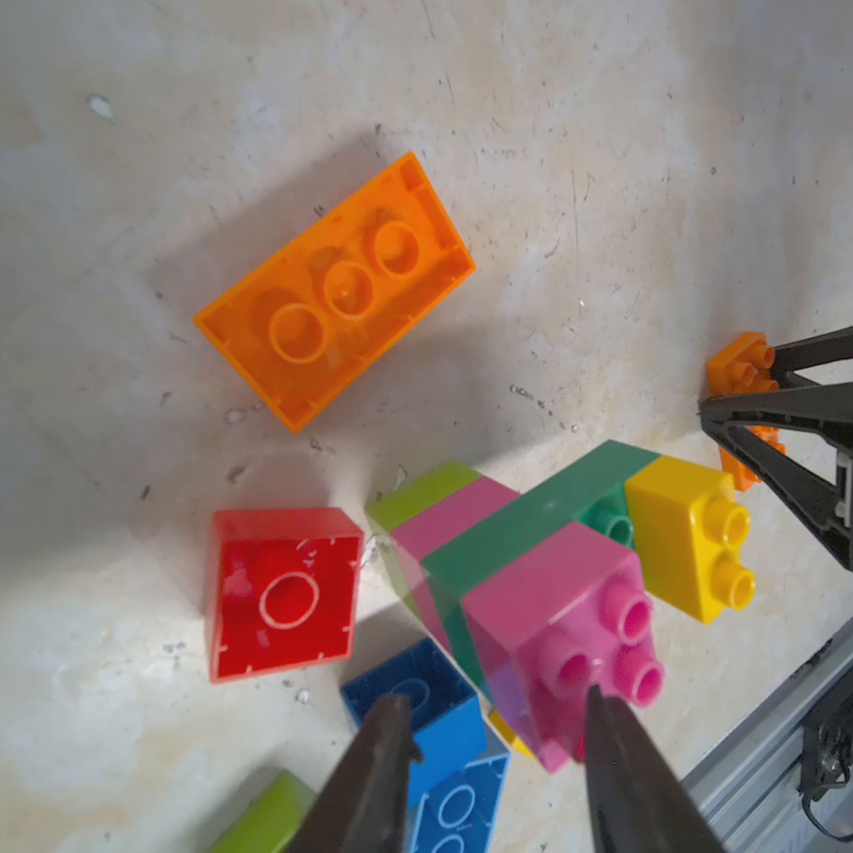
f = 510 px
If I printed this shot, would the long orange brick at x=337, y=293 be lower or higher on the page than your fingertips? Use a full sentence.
In the shot, the long orange brick at x=337, y=293 appears higher than the fingertips.
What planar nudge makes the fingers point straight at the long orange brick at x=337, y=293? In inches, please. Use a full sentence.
To line the gripper up with the long orange brick at x=337, y=293, it should move 1.4 inches left and 2.3 inches up.
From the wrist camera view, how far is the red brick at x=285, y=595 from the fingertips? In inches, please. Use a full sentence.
Distance from the claw tips to the red brick at x=285, y=595 is estimated at 2.1 inches.
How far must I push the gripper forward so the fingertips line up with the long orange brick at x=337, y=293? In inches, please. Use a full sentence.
The axial distance from the jaws to the long orange brick at x=337, y=293 is 2.4 inches.
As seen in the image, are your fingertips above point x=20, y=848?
Yes.
